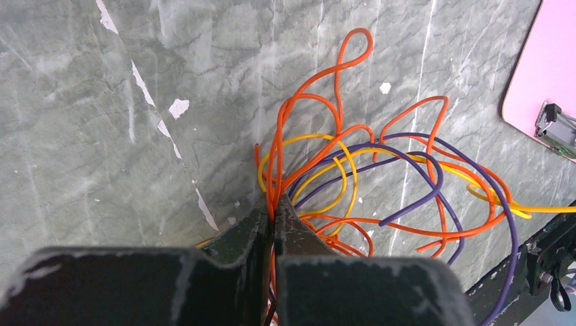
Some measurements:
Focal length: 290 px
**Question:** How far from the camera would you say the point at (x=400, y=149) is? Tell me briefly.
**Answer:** Estimated at 18.6 centimetres.

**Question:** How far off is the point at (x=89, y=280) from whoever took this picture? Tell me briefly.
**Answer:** 3.2 centimetres or so.

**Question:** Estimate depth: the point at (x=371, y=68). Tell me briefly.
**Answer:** Close to 15.9 centimetres.

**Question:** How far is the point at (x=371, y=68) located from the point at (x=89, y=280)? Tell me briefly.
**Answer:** Around 15.7 centimetres.

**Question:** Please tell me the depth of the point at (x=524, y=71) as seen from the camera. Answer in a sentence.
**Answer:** The point at (x=524, y=71) sits about 21.8 centimetres away.

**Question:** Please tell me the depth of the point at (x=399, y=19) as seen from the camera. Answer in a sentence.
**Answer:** I'd say 15.8 centimetres.

